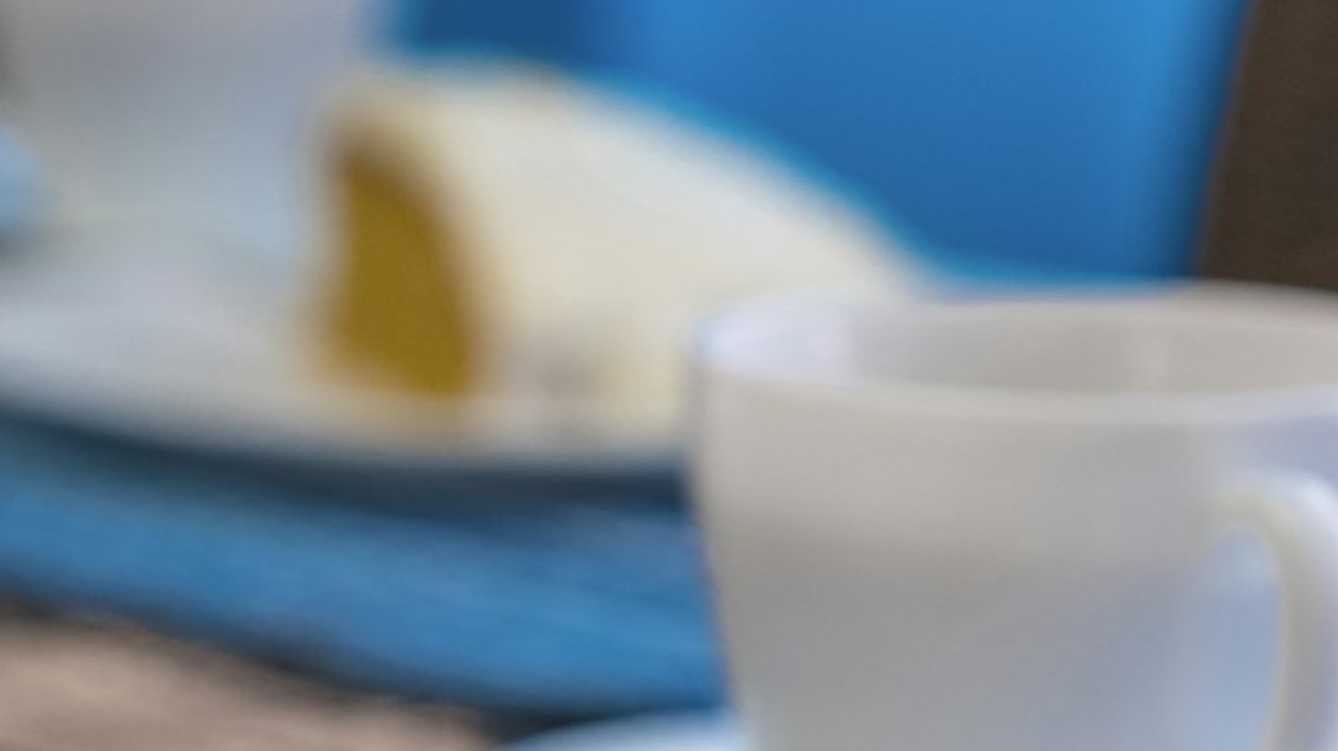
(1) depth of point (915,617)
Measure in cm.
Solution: approx. 73cm
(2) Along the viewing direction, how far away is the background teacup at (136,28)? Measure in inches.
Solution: approx. 42in
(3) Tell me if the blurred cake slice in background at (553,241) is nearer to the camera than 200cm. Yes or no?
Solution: yes
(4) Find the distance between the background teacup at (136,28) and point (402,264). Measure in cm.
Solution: approx. 11cm
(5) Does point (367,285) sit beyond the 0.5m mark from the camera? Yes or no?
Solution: yes
